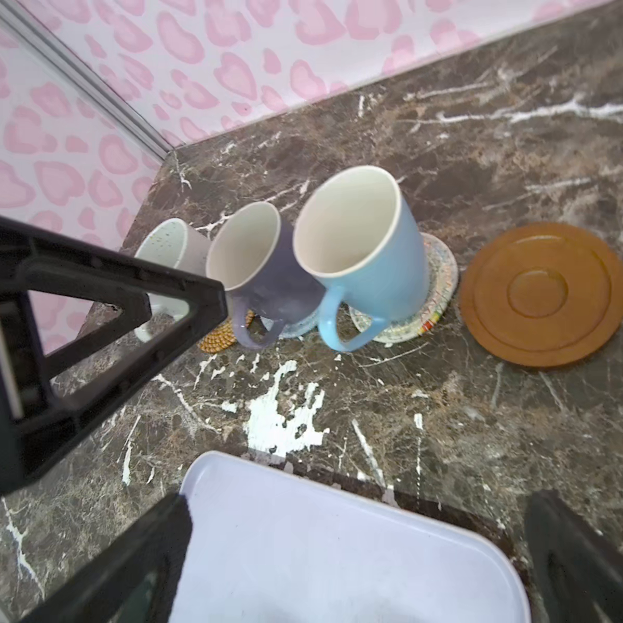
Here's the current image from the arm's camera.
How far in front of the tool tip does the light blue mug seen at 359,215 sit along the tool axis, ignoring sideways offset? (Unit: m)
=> Roughly 0.222 meters
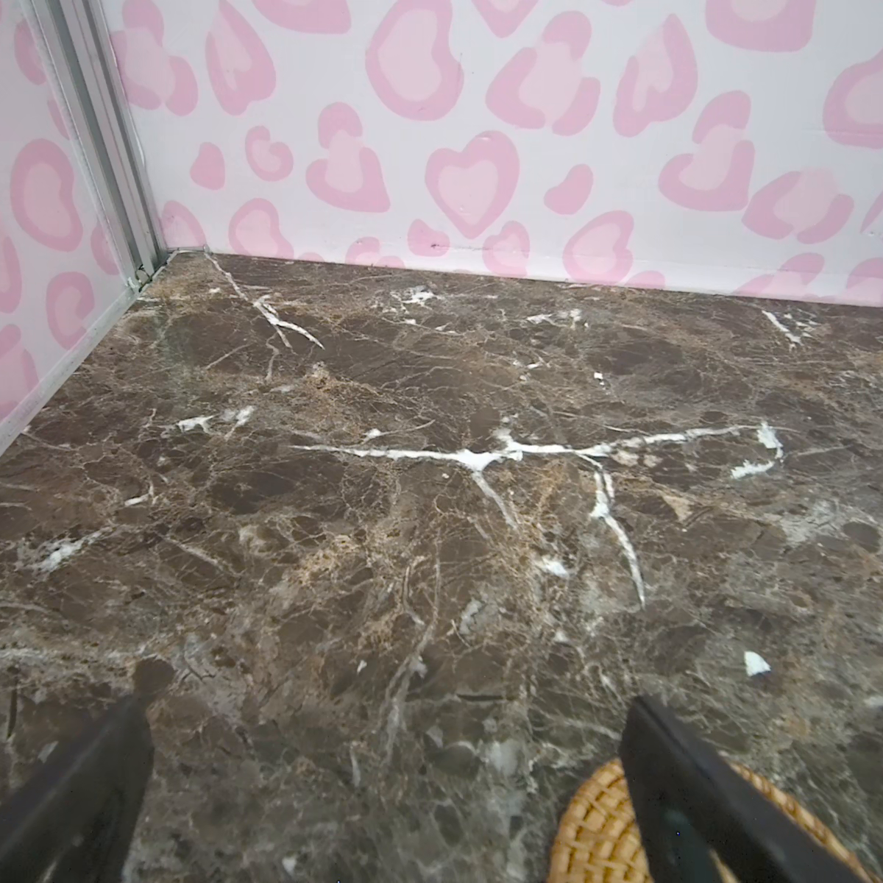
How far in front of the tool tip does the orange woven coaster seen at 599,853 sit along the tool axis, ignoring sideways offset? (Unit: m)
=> Roughly 0.021 meters
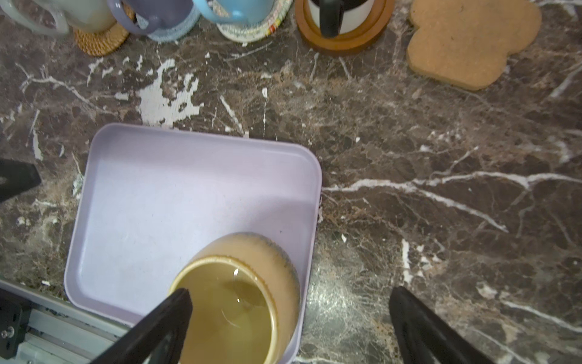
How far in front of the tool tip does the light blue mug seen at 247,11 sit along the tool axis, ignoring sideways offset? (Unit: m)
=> Roughly 0.221 meters
